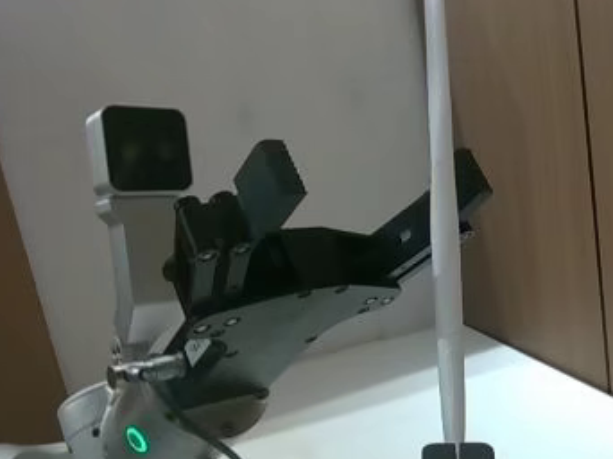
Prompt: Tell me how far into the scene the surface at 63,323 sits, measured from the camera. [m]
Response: 0.925 meters

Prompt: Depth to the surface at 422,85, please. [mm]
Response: 1011 millimeters

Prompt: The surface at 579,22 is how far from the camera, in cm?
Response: 64.1 centimeters

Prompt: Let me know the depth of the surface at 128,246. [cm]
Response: 34.8 centimeters

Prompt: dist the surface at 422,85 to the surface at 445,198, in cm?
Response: 85.6 centimeters

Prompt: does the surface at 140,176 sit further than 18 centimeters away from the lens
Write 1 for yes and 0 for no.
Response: 1

